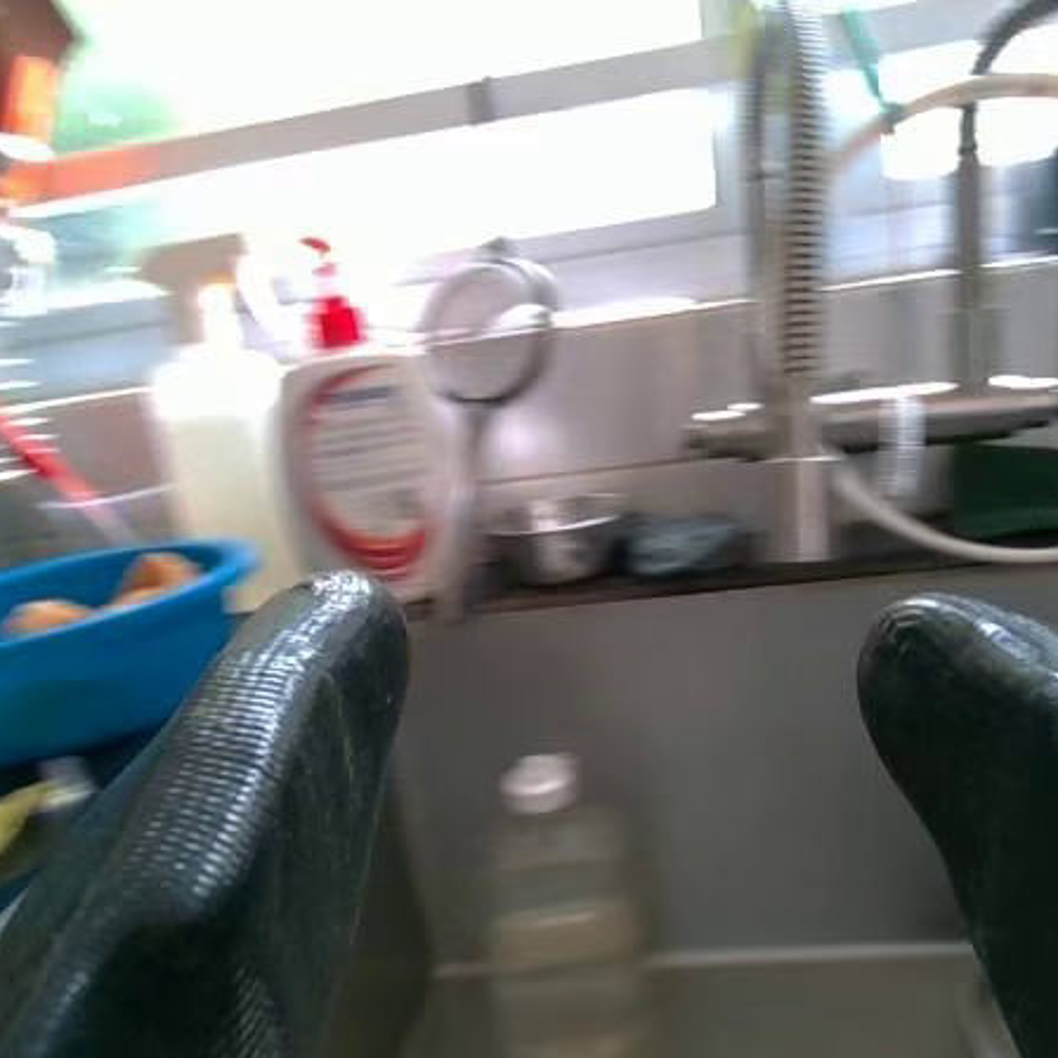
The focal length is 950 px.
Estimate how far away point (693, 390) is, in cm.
51.0
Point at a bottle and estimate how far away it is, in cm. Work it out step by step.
Location: (567, 943)
Endpoints: (493, 923), (639, 914)
Apparent size = √((639 − 493)² + (923 − 914)²) = 146 px
Real size ≈ 7.3 cm
Distance from the camera = focal length × real size ÷ apparent size = 950 × 7.3 ÷ 146 = 47.5 cm
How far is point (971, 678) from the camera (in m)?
0.082
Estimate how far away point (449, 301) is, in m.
0.511
